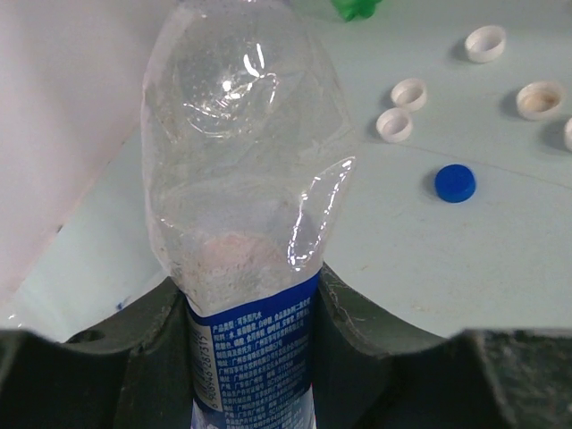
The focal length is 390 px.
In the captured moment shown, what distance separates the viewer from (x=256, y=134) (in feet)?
0.324

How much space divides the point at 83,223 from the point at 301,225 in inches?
22.02

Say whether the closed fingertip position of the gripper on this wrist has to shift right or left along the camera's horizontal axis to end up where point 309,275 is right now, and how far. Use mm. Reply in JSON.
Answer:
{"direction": "right", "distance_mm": 18}

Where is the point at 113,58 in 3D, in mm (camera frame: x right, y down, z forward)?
(-263, -237, 567)

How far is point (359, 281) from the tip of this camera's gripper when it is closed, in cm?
19.6

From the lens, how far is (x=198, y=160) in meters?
0.096

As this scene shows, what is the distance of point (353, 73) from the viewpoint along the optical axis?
433 mm

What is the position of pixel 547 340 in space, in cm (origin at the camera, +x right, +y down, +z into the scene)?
(2.5, 1.2, 3.7)

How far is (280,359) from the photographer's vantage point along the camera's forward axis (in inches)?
4.05

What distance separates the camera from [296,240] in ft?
0.329

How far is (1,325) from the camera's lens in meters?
0.529

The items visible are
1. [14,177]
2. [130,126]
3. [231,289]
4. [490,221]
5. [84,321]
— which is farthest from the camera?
[130,126]

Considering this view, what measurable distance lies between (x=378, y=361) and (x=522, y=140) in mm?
322

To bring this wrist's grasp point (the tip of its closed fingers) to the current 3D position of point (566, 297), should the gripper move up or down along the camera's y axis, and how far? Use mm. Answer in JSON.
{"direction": "down", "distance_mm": 36}

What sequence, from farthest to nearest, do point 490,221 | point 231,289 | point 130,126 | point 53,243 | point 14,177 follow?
point 130,126
point 53,243
point 14,177
point 490,221
point 231,289

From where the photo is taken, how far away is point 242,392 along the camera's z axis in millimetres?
101

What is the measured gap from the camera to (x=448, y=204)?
320mm

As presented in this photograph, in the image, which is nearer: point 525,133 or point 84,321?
point 525,133

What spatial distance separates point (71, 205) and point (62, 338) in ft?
0.758

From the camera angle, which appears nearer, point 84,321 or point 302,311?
point 302,311

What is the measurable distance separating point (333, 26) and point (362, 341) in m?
0.491

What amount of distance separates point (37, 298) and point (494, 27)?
0.649 m

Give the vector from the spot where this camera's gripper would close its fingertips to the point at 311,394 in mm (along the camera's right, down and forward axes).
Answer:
(19, 35, -36)

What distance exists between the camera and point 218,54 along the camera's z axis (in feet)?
0.318

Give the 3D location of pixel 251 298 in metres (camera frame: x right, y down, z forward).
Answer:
(-0.009, 0.021, 0.096)

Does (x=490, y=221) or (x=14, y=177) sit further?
(x=14, y=177)
